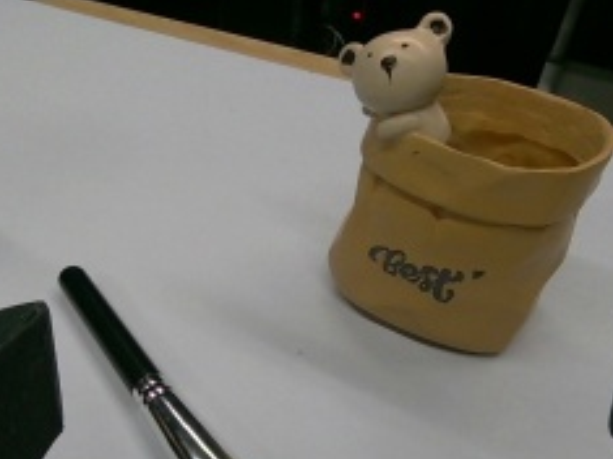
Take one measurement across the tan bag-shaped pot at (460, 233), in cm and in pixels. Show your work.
True size ~ 9.8 cm
Edges: (371, 317), (490, 79)
Apparent size = sqrt((490 - 371)**2 + (317 - 79)**2) = 266 px
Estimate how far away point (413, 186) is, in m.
0.176
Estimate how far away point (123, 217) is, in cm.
27.2
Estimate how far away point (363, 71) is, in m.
0.168
